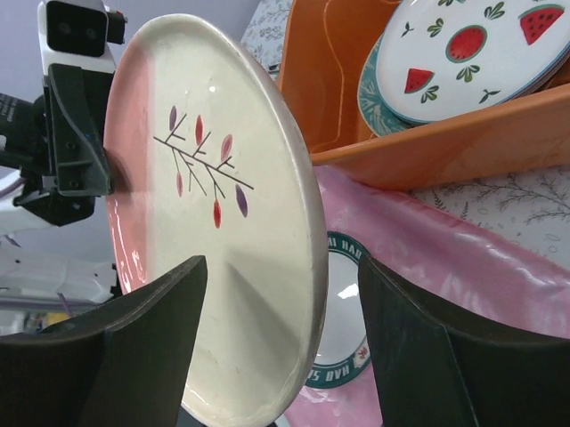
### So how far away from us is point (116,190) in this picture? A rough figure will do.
Approximately 25 cm.

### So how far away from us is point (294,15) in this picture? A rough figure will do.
Approximately 42 cm.

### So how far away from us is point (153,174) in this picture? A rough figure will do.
Approximately 21 cm.

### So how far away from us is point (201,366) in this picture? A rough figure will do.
Approximately 19 cm.

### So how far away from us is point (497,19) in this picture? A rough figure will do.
Approximately 34 cm.

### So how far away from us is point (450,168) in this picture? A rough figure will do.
Approximately 33 cm.

